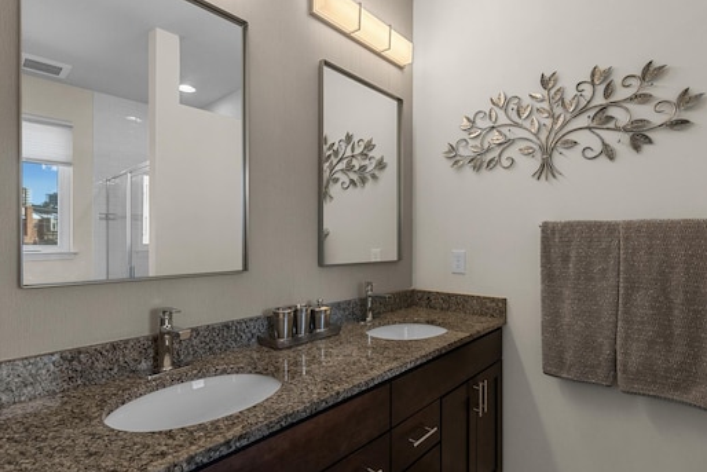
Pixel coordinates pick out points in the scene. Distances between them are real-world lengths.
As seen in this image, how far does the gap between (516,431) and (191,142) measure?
1.85 meters

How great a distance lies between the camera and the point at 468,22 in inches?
76.5

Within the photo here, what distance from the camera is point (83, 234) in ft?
3.36

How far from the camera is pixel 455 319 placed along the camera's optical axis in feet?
5.83

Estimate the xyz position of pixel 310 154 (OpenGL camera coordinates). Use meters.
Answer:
(-0.18, 0.34, -1.60)

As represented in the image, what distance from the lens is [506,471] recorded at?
1744mm

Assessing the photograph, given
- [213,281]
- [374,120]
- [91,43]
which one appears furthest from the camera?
[374,120]

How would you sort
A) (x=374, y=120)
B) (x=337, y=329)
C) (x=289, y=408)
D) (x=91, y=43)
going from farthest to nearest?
(x=374, y=120) > (x=337, y=329) > (x=91, y=43) > (x=289, y=408)

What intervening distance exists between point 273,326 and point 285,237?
35cm

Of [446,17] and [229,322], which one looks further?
[446,17]

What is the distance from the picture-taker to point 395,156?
81.0 inches

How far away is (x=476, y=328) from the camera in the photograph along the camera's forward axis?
1600 millimetres

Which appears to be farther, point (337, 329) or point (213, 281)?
point (337, 329)

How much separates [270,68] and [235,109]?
0.25 metres

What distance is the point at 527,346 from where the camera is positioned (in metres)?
1.70

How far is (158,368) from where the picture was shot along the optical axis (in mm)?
1087

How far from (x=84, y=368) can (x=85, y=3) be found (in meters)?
0.96

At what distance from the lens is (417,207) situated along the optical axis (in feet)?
7.00

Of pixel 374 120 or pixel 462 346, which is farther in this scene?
pixel 374 120

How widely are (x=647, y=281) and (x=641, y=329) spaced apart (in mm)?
179

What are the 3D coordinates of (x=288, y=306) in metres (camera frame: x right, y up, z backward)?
(-0.25, -0.28, -1.48)

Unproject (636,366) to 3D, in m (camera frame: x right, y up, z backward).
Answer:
(1.05, -0.48, -1.32)

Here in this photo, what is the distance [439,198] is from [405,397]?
3.82 ft
